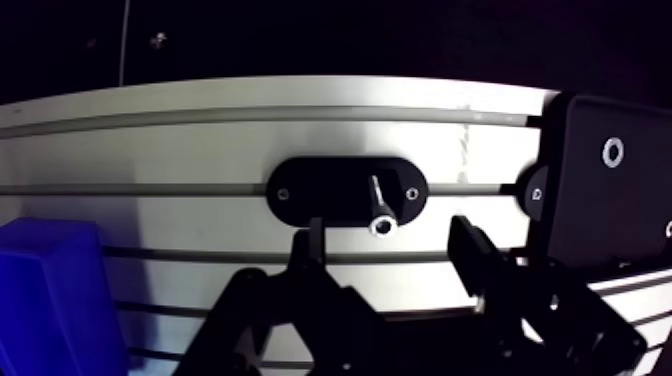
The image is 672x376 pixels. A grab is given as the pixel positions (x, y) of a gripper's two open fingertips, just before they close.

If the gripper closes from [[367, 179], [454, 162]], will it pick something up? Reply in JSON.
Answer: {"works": false, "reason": "slips"}

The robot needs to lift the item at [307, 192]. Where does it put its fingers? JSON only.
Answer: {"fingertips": [[326, 218], [425, 214]]}

